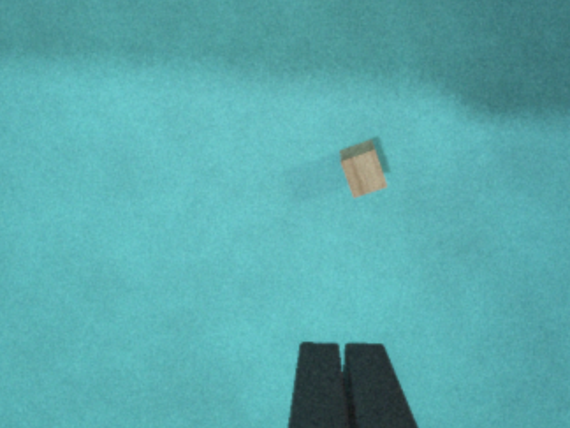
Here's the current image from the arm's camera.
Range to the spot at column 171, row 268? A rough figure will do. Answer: 455 millimetres
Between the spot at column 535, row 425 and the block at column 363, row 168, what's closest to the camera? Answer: the block at column 363, row 168
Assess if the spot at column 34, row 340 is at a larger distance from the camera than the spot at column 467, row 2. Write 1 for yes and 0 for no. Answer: 1
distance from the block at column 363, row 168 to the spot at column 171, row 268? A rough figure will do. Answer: 161 millimetres
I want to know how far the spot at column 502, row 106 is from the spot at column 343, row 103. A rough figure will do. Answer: 102 millimetres
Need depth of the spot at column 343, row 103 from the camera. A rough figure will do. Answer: 410 millimetres
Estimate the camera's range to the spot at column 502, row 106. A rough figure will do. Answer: 403 millimetres
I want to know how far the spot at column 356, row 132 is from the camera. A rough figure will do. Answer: 415 millimetres
